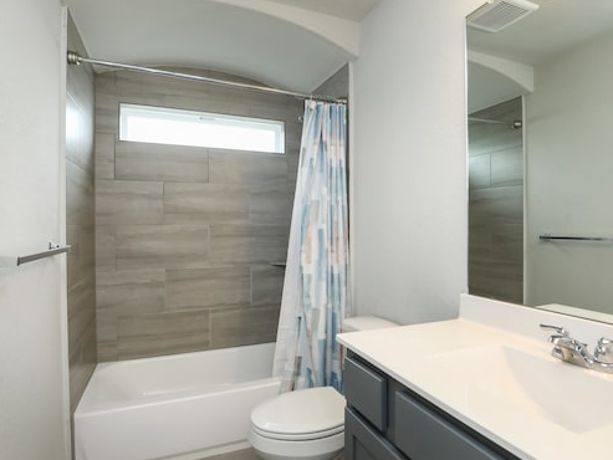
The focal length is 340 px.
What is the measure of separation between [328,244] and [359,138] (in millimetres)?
685

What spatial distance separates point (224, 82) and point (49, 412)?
180cm

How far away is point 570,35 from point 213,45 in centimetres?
192

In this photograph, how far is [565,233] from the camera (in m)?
1.06

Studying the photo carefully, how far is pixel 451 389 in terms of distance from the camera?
76 centimetres

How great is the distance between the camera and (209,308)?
2.58m

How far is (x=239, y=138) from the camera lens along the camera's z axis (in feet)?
8.87

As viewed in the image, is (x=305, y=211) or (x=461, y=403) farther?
(x=305, y=211)

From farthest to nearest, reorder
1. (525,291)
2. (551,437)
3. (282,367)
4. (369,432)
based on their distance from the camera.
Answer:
(282,367) > (525,291) > (369,432) > (551,437)

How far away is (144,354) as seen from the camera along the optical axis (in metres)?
2.43

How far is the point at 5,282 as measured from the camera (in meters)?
1.00

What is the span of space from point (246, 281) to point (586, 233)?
2.17 m

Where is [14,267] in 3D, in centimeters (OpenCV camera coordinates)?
(-89, 12, 106)

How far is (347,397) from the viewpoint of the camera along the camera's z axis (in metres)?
1.09

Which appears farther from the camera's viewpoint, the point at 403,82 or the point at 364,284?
the point at 364,284

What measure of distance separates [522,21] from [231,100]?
6.46 ft

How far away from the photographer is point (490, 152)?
4.26ft

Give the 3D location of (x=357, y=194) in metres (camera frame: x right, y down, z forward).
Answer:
(0.33, -0.22, 2.14)

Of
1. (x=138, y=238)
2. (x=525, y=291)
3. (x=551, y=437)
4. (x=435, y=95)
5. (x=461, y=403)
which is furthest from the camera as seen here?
(x=138, y=238)

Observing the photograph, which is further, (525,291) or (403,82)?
(403,82)

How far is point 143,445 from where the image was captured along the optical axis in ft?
5.71

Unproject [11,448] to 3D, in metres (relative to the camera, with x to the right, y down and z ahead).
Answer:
(-0.85, 0.63, 1.01)

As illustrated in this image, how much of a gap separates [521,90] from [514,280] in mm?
678
